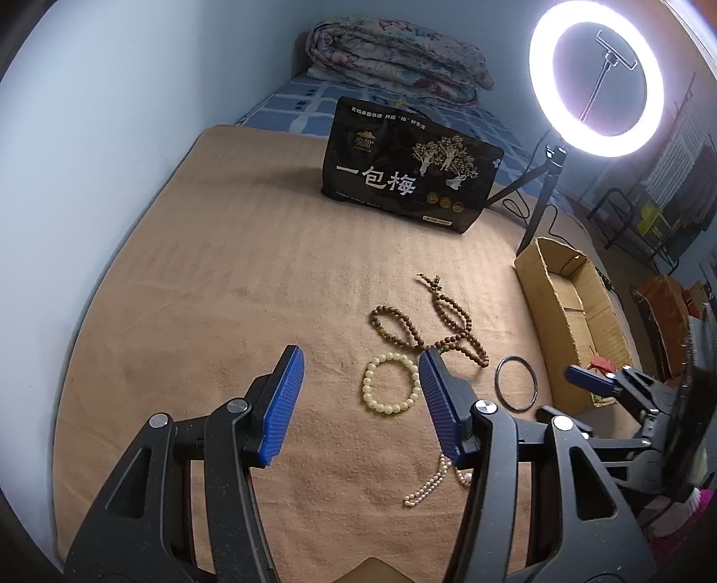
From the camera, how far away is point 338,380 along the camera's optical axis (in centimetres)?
24.0

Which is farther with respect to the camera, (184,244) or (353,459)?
(184,244)

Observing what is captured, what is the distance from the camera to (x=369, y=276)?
31.7 cm

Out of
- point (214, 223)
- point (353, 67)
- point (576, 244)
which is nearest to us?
point (214, 223)

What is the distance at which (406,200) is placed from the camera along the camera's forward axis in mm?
374

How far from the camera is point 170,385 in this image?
19.5 centimetres

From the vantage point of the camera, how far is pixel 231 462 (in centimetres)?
5.3

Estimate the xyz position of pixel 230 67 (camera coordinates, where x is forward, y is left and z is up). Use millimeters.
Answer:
(397, 271, 452)

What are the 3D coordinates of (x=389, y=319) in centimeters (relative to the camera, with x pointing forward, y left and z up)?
(29.0, -3.1, -3.7)

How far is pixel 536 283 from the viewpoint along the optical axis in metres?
0.33

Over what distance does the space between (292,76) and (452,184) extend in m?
0.92

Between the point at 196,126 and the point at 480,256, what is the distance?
538 mm

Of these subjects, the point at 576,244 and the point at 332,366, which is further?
the point at 576,244

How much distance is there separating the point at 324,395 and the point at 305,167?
351 mm

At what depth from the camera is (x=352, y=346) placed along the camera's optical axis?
0.26 meters

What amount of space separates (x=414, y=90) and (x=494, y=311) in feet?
3.17

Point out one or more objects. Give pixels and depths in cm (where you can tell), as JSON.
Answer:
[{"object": "cream bead bracelet", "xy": [391, 382]}, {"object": "black snack bag", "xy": [403, 171], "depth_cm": 35.0}, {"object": "small pink pearl strand", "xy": [426, 485]}, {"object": "tan blanket", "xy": [224, 292], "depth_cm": 26.2}, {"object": "long brown wooden bead necklace", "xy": [468, 336]}, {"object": "tripod", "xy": [596, 81]}]

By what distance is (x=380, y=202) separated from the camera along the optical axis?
381 mm
